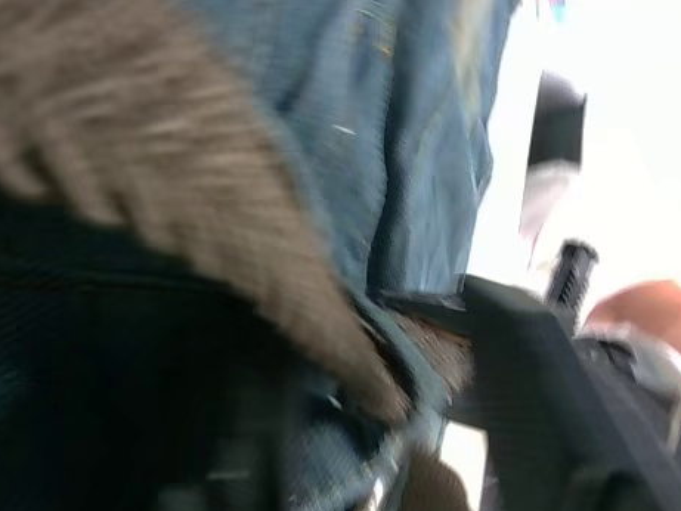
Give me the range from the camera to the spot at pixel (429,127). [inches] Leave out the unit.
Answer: 6.4
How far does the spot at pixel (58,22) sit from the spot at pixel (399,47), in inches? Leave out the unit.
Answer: 3.7
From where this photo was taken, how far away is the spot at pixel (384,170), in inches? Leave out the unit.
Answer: 5.7
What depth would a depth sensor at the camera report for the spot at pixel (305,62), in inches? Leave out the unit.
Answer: 4.6
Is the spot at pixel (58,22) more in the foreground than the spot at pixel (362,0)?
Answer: yes
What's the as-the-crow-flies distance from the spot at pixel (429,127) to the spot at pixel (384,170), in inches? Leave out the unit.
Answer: 1.0
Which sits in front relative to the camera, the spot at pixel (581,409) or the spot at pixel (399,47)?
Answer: spot at pixel (581,409)
